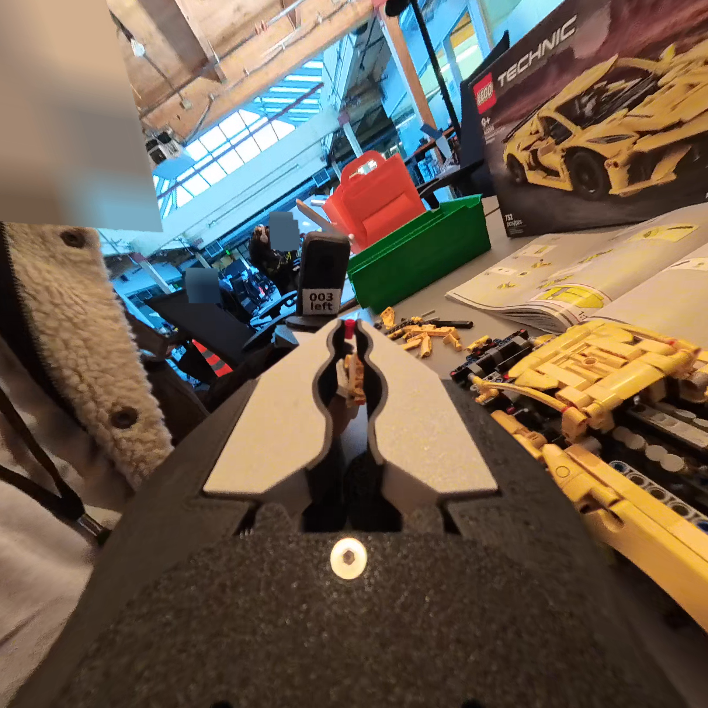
Compute the depth of pixel [398, 507] in camera coordinates. Give it in inches. Answer in a sentence.
=> In this image, the depth of pixel [398, 507] is roughly 3.0 inches.
how far between pixel [231, 298] and pixel [398, 507]
Give it in inches. Answer in a sentence.
=> The actual distance between pixel [231, 298] and pixel [398, 507] is close to 186.7 inches.
How far is pixel [507, 492] away from pixel [689, 55] in inches? Answer in a sentence.
=> The Euclidean distance from pixel [507, 492] to pixel [689, 55] measures 18.4 inches.
Range to pixel [488, 612] in inches? Answer in a sentence.
=> From where the picture was taken, pixel [488, 612] is about 1.7 inches away.
Is it pixel [231, 298] or pixel [689, 55] that's closer to the camera? Answer in a sentence.
=> Checking pixel [231, 298] against pixel [689, 55], the one with less depth is pixel [689, 55].
Between pixel [488, 612] and pixel [694, 9], how far is it in inches? Answer in a sentence.
=> The vector from pixel [694, 9] to pixel [488, 612] has a length of 19.3 inches.
